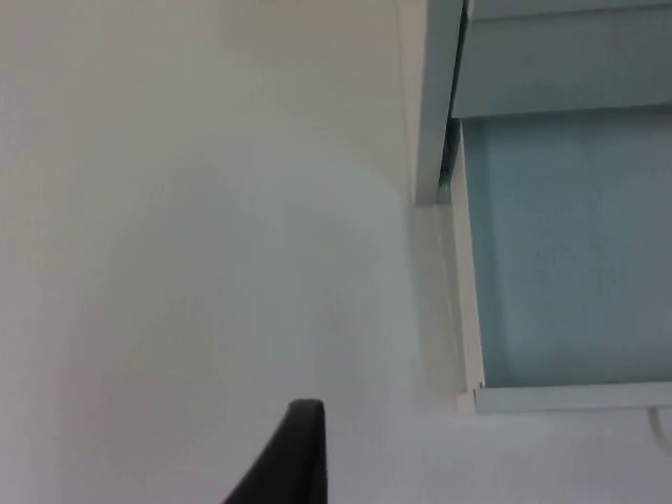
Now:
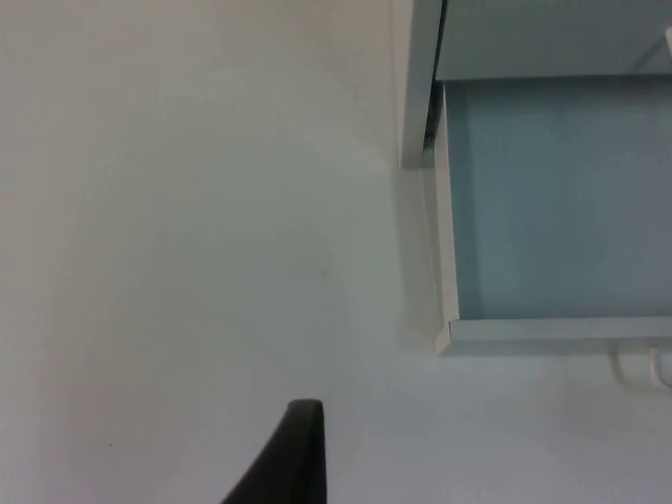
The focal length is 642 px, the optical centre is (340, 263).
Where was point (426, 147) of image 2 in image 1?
[442, 183]
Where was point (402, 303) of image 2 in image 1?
[420, 355]
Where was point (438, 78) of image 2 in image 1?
[454, 115]
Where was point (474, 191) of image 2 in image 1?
[494, 230]
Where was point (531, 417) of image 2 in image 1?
[565, 483]
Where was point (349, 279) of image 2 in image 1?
[361, 328]
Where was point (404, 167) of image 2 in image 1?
[418, 204]
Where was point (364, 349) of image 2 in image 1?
[379, 406]
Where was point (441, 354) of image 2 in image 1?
[464, 415]
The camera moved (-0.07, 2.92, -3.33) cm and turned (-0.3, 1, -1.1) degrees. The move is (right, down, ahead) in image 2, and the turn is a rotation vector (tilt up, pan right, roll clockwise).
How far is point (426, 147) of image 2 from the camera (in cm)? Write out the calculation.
Match in image 1: (442, 183)
Lens distortion: small
Without the rotation = (442, 183) rotated by (0.3, -1, 1.1) degrees = (432, 182)
Parallax in y = 182 - 147 = 35 px
Pixels from centre = 182 - 263 = -81 px
Depth = (focal length · move down - pixels from centre · move ahead) / parallax = (642 · 2.92 - (-81) · (-3.33)) / 35 = (1874.64 - 269.73) / 35 = 1604.91 / 35 = 45.9 cm
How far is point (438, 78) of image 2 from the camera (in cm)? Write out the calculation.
Match in image 1: (454, 115)
Lens distortion: small
Without the rotation = (454, 115) rotated by (0.3, -1, 1.1) degrees = (445, 114)
Parallax in y = 114 - 78 = 36 px
Pixels from centre = 114 - 263 = -149 px
Depth = (focal length · move down - pixels from centre · move ahead) / parallax = (642 · 2.92 - (-149) · (-3.33)) / 36 = (1874.64 - 496.17) / 36 = 1378.47 / 36 = 38.3 cm
